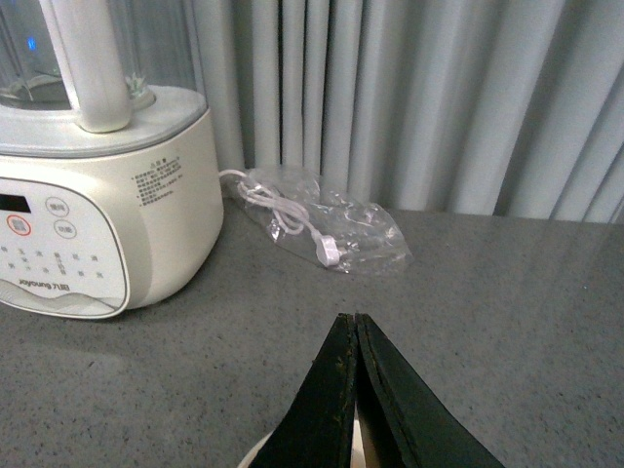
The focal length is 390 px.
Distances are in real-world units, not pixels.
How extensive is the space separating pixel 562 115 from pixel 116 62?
524 millimetres

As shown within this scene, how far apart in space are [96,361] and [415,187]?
1.488 feet

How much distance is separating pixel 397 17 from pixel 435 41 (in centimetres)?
5.5

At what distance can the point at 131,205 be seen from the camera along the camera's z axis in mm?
293

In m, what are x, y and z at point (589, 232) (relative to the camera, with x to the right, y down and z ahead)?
(0.390, -0.009, 0.542)

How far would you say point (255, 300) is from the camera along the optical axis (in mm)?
399

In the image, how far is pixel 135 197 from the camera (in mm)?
294

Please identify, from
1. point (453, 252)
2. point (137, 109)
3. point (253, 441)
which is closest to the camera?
point (253, 441)

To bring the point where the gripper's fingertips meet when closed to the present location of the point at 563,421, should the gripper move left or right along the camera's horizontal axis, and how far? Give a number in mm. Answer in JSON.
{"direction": "right", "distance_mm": 183}

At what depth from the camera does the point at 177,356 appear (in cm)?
33.4

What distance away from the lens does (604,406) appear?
1.004 ft

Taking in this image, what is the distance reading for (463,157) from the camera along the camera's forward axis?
0.557 metres

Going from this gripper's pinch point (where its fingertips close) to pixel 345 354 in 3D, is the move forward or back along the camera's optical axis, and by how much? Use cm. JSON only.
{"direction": "back", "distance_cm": 2.0}

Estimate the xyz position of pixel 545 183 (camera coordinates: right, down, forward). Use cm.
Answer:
(33.5, -7.9, 55.5)

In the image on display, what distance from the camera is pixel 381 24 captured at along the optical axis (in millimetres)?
435

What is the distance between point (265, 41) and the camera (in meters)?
0.458

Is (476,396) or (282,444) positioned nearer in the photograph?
(282,444)

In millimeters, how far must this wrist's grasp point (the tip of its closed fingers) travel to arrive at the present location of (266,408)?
226

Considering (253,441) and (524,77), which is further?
(524,77)

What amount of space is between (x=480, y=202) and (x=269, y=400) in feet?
1.421

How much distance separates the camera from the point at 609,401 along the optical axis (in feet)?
1.019

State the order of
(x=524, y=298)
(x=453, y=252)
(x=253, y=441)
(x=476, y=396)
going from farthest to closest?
1. (x=453, y=252)
2. (x=524, y=298)
3. (x=476, y=396)
4. (x=253, y=441)

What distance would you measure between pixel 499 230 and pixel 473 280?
0.141 metres

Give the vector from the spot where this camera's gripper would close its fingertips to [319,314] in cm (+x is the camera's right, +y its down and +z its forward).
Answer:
(-0.1, 5.3, 28.5)

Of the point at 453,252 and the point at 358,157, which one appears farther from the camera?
the point at 358,157

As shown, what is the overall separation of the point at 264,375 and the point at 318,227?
20.4 cm

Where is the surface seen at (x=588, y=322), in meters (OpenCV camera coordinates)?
(0.278, 0.084, 0.388)
